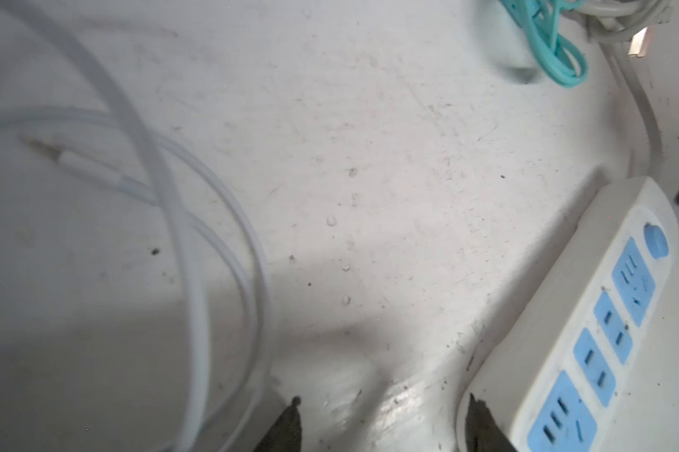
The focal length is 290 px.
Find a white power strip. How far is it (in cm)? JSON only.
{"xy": [550, 380], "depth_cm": 11.6}
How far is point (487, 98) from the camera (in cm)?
15.9
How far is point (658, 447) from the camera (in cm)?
19.9
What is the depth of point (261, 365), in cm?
9.6
